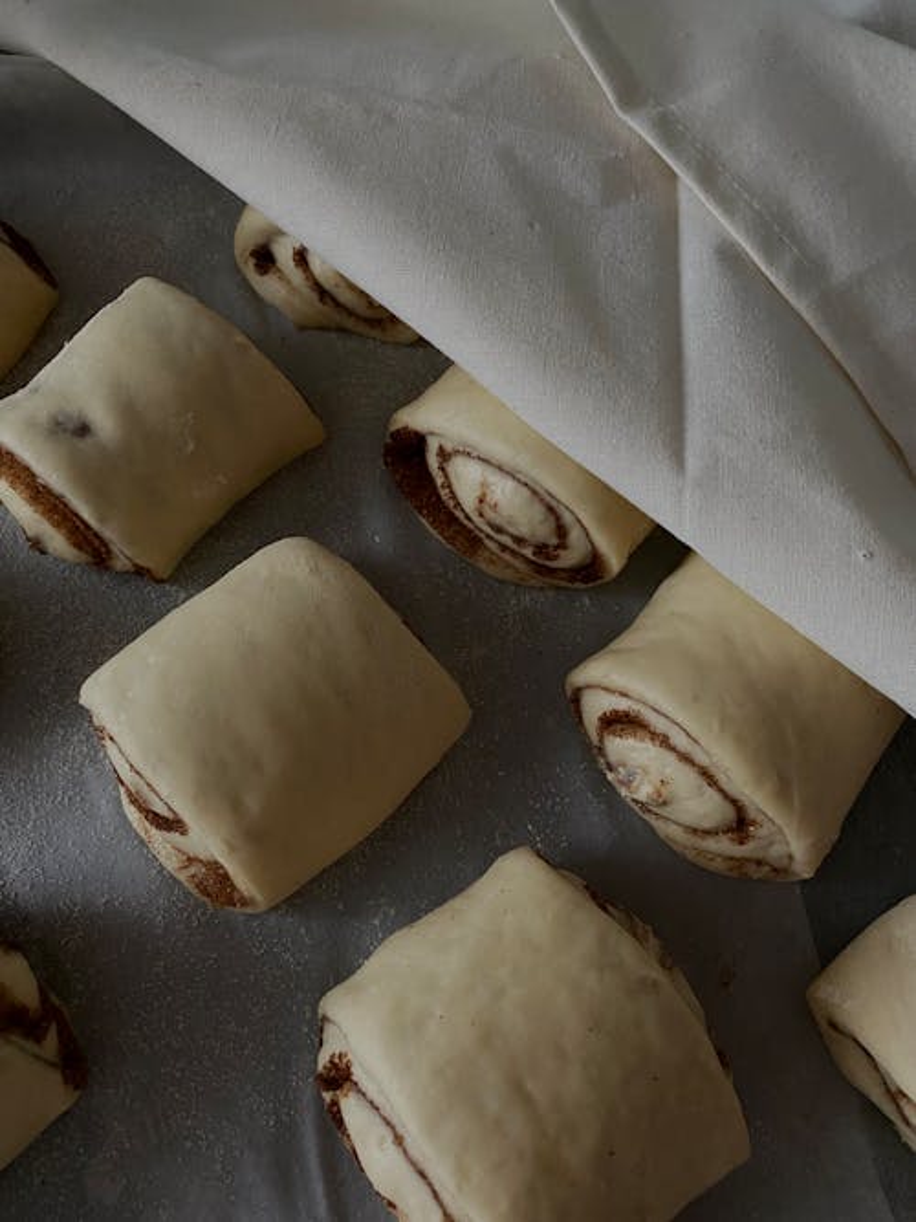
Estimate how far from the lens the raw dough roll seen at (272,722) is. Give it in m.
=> 0.313 metres
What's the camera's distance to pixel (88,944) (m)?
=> 0.323 metres
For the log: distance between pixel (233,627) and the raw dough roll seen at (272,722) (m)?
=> 0.016 metres
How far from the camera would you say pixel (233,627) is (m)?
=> 0.318 metres
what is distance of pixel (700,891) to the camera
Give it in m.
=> 0.330 metres
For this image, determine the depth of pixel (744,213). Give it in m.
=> 0.305 metres
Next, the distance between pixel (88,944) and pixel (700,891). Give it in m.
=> 0.094 metres
